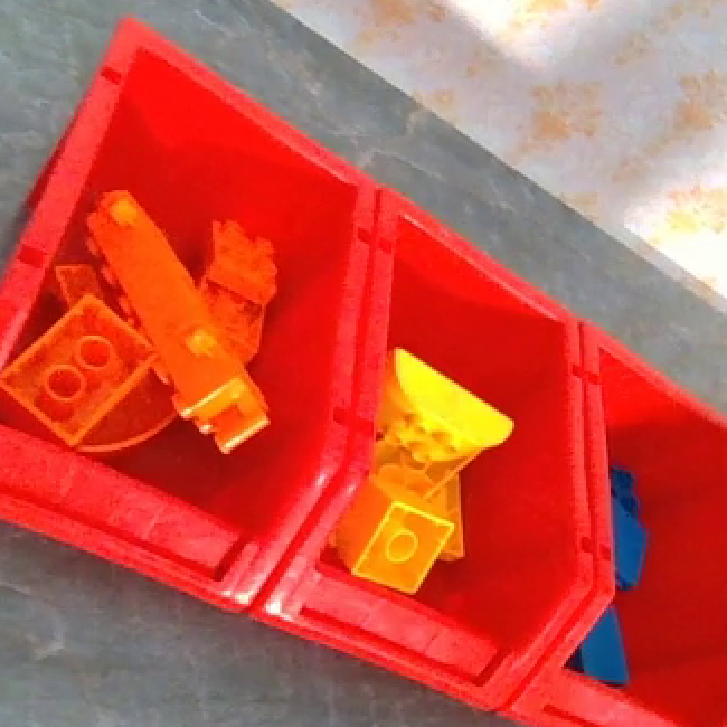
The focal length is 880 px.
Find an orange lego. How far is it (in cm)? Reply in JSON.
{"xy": [213, 392], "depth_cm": 28.5}
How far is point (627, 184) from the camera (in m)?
0.640
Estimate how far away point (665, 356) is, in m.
0.614
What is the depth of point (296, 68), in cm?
50.7
